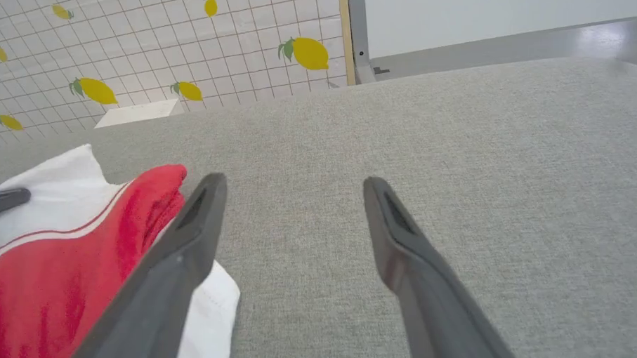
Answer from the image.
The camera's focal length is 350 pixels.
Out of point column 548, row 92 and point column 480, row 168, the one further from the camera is point column 548, row 92.
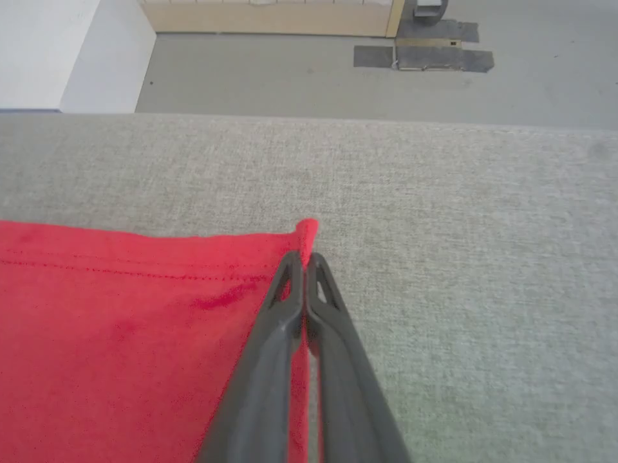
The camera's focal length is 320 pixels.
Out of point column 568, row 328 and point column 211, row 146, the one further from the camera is point column 211, row 146.
